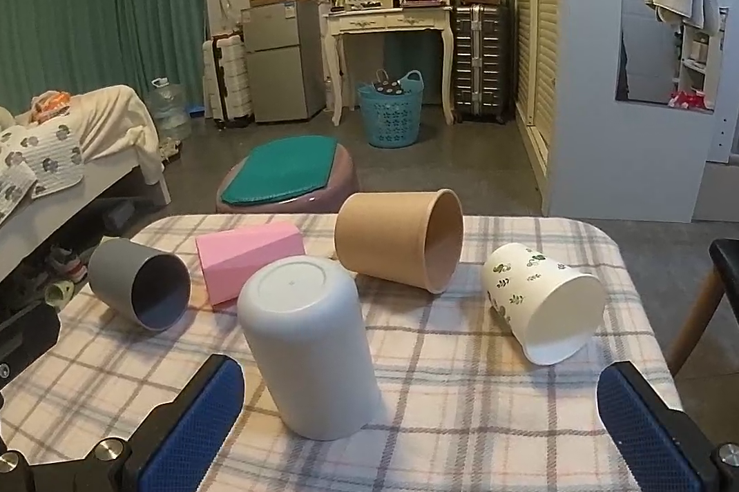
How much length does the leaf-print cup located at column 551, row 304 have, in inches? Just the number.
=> 3.7
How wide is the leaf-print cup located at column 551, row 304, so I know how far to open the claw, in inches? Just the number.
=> 2.4
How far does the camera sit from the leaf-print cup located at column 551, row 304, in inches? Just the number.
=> 10.3
